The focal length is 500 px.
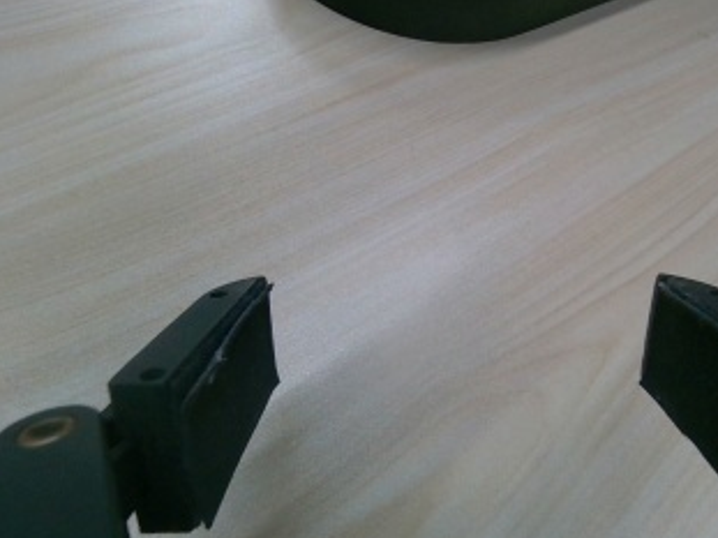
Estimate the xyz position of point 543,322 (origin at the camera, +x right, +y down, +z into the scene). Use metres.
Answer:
(0.057, 0.016, 0.149)

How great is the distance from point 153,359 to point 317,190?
10.0 cm

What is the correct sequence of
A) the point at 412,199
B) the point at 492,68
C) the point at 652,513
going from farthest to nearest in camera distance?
the point at 492,68
the point at 412,199
the point at 652,513

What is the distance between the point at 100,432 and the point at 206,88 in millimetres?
140

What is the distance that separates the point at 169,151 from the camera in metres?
0.164

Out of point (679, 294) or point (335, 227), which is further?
point (335, 227)

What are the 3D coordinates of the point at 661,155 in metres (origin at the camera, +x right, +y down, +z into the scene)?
(0.120, -0.045, 0.186)

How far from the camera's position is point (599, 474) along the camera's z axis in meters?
0.129

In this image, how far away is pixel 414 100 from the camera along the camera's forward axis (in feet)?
0.608

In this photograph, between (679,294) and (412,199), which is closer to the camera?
(679,294)

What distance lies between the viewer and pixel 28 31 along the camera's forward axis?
0.591ft

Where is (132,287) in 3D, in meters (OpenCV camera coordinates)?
(-0.061, 0.005, 0.143)

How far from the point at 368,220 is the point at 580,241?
0.238 feet

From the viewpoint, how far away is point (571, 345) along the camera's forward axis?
0.146m

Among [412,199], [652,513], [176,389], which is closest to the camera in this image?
[176,389]

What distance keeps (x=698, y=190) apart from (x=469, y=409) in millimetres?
130

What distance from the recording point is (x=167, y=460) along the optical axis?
67 mm

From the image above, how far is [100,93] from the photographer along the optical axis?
17.2 cm

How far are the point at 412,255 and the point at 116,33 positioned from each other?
130 millimetres

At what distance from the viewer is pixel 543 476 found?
0.128 m

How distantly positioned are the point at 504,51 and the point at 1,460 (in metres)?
0.208

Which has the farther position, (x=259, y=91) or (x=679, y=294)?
(x=259, y=91)

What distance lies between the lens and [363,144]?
17.3cm
